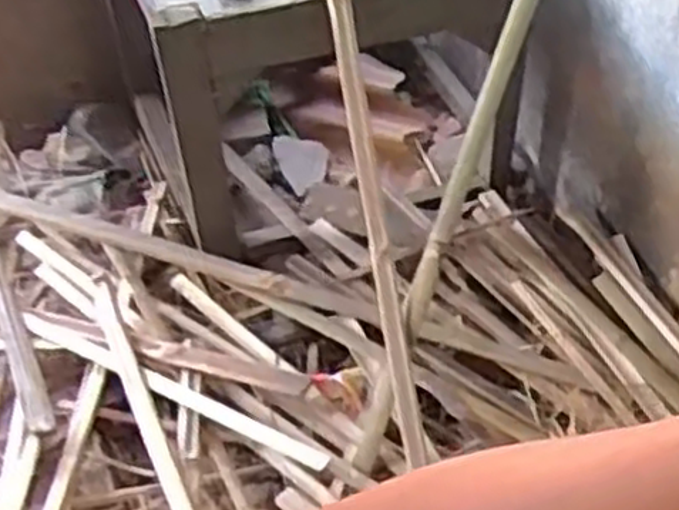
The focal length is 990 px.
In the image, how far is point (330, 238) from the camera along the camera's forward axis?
1.260 metres

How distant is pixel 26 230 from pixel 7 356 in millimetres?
170

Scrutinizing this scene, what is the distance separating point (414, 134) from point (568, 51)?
0.313 m

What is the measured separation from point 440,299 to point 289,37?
0.355 m

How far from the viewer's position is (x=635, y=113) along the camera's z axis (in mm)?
1079

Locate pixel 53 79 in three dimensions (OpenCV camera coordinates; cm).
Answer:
(-37.2, -23.5, 140.3)

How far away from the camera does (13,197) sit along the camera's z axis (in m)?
1.302

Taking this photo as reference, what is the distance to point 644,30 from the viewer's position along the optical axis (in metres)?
1.005

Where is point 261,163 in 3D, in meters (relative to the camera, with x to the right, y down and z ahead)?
(-0.103, -0.128, 1.413)

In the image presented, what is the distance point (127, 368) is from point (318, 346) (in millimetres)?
206

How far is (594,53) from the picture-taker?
3.700 ft

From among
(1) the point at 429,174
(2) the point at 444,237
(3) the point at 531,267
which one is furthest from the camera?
(1) the point at 429,174

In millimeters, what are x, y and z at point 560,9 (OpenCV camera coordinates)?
(265, -295, 1155)

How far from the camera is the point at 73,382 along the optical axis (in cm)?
115.5

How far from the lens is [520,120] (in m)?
1.275

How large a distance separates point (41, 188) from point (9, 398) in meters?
0.299

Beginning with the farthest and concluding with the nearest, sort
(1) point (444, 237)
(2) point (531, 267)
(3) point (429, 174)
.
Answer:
(3) point (429, 174) → (2) point (531, 267) → (1) point (444, 237)

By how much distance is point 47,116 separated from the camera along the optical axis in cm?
145.3

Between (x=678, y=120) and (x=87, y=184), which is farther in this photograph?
(x=87, y=184)

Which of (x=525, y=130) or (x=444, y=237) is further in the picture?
(x=525, y=130)

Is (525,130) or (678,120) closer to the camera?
(678,120)

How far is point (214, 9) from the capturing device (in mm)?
994

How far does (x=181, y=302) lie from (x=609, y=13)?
1.961 feet
